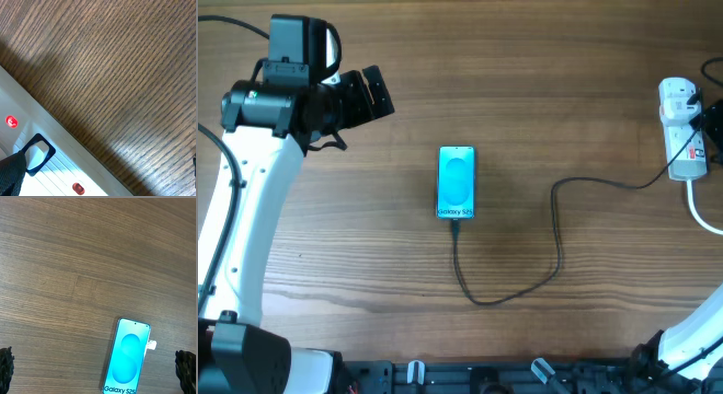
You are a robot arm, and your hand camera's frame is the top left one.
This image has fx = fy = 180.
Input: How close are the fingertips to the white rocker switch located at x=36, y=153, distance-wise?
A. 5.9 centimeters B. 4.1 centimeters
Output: B
